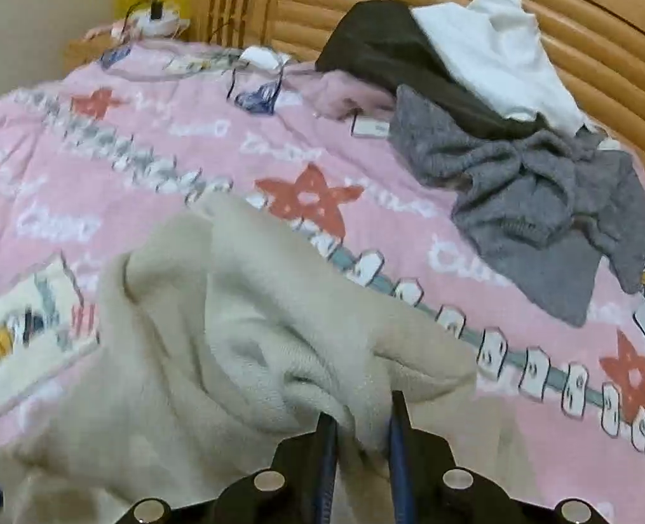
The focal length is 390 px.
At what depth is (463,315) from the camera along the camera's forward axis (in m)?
0.439

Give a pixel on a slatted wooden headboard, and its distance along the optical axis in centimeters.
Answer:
[585,37], 58.1 centimeters

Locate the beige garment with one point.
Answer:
(201, 332)

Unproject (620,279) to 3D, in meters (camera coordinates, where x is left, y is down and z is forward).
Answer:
(-0.519, 0.015, 0.533)

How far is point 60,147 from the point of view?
572mm

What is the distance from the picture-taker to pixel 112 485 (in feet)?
0.807

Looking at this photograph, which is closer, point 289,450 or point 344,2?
point 289,450

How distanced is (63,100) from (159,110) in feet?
0.869

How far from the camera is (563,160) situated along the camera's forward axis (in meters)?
0.509

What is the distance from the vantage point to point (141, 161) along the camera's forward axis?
0.568 metres

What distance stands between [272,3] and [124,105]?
0.529 meters

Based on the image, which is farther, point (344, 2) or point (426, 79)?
point (344, 2)

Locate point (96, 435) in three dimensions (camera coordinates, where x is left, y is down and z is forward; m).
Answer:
(0.202, 0.143, 0.272)

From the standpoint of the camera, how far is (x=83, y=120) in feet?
2.083

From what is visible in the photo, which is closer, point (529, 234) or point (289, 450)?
point (289, 450)

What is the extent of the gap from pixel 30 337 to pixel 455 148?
1.983 ft

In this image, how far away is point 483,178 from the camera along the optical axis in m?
0.505

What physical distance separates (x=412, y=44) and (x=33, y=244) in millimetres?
673

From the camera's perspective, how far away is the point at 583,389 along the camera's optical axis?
379mm
